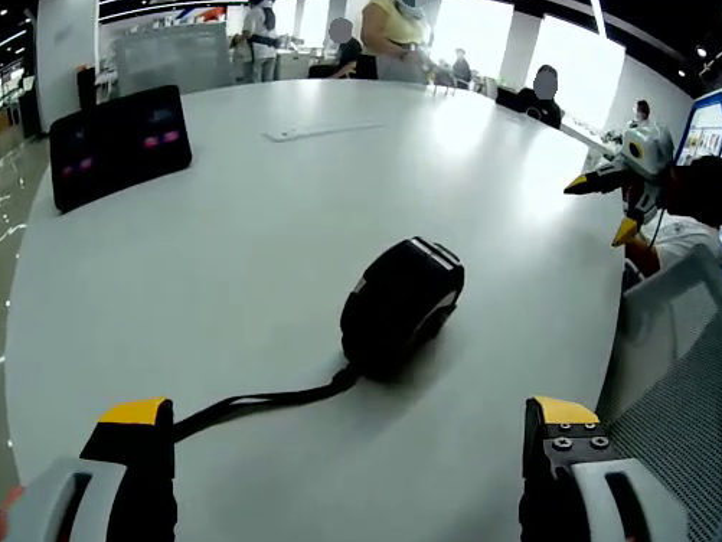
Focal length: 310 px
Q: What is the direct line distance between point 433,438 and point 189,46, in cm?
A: About 129.5 centimetres
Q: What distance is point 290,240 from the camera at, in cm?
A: About 30.2 centimetres
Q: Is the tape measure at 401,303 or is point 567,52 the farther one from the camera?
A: Point 567,52
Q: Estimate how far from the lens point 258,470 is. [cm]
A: About 14.5 centimetres
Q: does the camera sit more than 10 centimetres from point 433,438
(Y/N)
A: Y
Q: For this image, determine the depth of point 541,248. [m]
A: About 0.375 metres
